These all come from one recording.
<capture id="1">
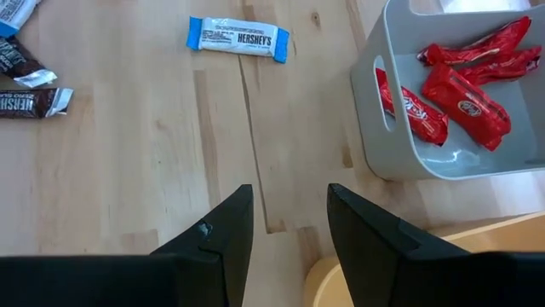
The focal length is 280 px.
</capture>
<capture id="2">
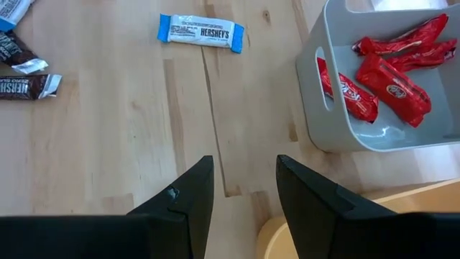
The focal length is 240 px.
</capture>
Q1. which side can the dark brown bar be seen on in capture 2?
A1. Left

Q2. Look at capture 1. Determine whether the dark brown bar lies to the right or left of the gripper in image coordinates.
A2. Left

